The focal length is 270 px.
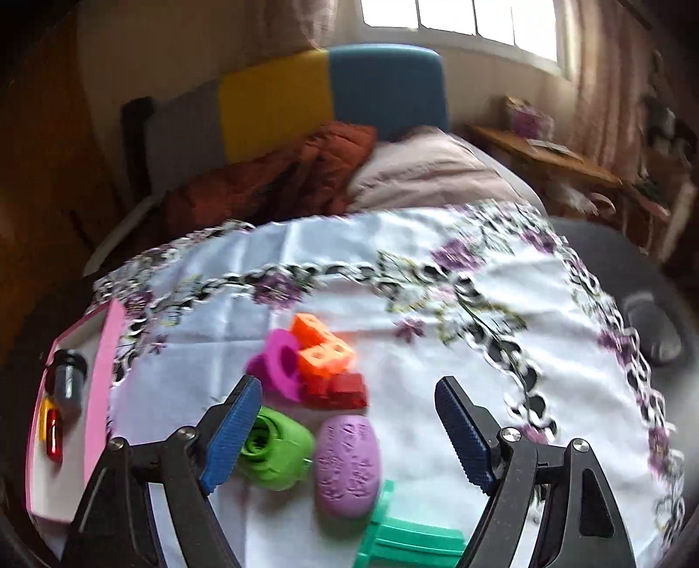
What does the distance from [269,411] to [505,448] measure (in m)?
0.145

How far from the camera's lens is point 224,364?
9.00 inches

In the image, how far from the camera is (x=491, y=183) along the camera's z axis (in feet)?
1.422

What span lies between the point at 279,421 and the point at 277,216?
513 mm

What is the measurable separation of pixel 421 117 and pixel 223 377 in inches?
34.95

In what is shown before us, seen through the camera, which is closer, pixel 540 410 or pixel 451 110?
pixel 540 410

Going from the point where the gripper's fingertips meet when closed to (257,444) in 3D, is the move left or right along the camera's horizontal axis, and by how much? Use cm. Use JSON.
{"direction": "left", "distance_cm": 5.8}

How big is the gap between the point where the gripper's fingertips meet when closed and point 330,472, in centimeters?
6.6

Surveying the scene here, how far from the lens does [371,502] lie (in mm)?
130

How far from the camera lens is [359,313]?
257 millimetres

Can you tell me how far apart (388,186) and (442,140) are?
0.236 meters

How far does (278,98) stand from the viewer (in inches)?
25.20

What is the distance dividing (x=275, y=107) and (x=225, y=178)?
0.940ft

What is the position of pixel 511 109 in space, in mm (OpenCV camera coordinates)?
(718, -858, 772)

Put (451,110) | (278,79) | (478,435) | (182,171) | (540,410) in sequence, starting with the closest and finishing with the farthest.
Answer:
1. (478,435)
2. (540,410)
3. (278,79)
4. (182,171)
5. (451,110)

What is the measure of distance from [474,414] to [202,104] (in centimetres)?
106.7

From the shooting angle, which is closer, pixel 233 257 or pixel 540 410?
pixel 540 410

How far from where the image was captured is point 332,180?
0.539 m

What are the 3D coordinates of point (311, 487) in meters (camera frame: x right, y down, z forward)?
(-0.025, 0.124, 0.153)

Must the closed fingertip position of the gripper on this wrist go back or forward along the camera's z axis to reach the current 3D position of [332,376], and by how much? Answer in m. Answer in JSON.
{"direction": "forward", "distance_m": 0.054}

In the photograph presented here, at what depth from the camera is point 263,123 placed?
684 millimetres

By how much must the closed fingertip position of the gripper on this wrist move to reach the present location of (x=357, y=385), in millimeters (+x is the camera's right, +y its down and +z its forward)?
(5, 17, 49)

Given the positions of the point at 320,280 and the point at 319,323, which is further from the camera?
the point at 320,280

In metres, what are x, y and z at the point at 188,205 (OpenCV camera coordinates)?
(-0.422, -0.266, 0.588)

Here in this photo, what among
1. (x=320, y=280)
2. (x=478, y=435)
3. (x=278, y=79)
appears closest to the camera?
(x=478, y=435)

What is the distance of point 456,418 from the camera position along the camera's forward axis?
87 millimetres

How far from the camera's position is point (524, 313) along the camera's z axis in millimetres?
233
